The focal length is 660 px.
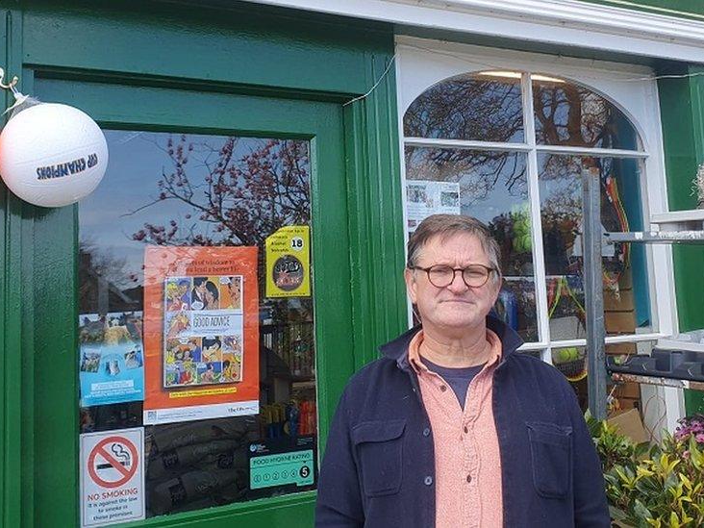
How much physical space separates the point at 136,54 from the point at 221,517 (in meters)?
1.65

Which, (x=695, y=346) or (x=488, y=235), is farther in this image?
(x=695, y=346)

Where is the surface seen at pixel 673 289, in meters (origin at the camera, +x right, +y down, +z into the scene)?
(1.52, 0.12, 3.08)

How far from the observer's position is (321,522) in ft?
4.94

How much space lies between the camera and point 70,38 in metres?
2.23

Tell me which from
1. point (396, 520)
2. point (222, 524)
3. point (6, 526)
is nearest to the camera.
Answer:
point (396, 520)

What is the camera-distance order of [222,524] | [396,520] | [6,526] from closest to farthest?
[396,520]
[6,526]
[222,524]

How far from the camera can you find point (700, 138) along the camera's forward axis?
3003 millimetres

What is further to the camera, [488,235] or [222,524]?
[222,524]

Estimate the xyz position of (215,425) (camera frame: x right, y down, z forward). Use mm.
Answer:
(-498, 593, 2454)

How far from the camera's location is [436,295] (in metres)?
1.51

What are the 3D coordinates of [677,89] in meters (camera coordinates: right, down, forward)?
(1.54, -0.83, 3.08)

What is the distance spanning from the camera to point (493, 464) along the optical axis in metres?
1.41

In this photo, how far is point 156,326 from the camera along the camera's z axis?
241cm

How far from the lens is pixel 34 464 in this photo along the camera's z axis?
2109mm

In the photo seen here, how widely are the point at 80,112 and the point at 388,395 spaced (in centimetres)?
127

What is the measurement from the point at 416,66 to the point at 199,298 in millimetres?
1305

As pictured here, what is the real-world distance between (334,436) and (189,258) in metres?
1.17

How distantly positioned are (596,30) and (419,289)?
182 centimetres

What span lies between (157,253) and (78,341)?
0.41 meters

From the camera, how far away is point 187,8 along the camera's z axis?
238cm

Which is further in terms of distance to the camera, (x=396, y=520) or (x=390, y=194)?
(x=390, y=194)

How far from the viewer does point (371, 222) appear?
256 centimetres
